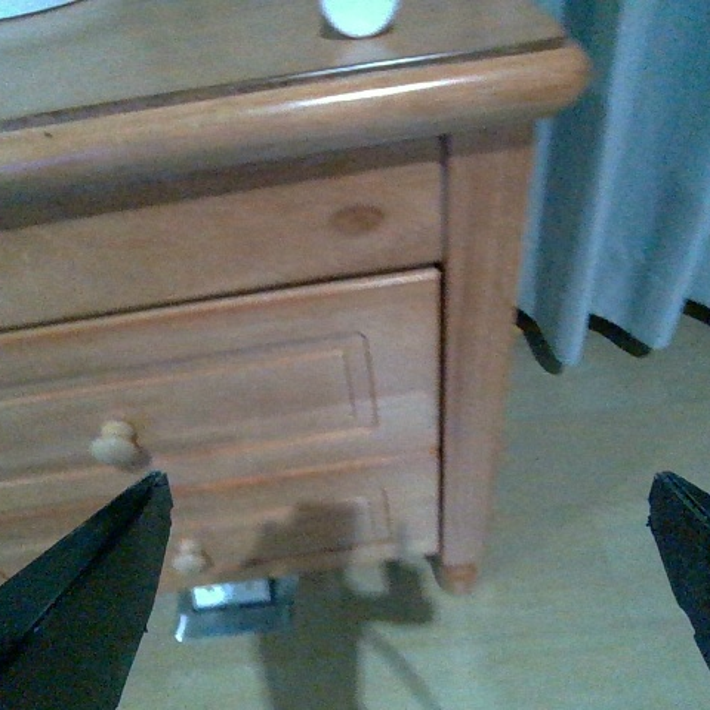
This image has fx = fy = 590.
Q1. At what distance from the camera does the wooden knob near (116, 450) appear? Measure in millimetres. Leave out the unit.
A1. 352

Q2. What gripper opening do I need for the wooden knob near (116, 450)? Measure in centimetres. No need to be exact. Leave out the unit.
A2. 3

